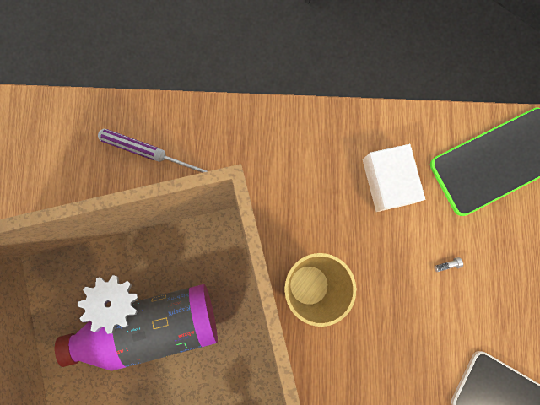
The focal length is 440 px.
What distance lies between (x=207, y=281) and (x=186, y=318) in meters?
0.071

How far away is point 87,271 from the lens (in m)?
0.482

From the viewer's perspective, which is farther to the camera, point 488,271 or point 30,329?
point 488,271

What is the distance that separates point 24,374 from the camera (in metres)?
0.433

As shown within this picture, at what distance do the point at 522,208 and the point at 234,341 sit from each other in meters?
0.370

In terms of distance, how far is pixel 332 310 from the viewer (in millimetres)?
441

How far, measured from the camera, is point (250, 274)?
49.0 cm

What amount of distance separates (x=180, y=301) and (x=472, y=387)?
331 mm

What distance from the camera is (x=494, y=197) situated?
51.2cm

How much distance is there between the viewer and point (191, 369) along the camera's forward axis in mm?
473

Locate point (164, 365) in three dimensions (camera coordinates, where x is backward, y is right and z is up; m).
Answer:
(-0.472, -0.114, -0.175)

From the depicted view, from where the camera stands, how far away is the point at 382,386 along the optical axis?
0.484 meters

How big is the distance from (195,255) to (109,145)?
16.1 centimetres

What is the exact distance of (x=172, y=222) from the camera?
1.620 feet

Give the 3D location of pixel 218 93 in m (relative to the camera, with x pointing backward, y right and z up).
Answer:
(-0.520, -0.061, 0.129)

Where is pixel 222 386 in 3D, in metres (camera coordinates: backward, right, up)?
(-0.473, -0.051, -0.198)

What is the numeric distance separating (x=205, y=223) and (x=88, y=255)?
13.2 cm

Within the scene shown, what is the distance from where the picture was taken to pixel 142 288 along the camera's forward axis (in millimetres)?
482

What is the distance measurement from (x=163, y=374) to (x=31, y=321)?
0.497ft
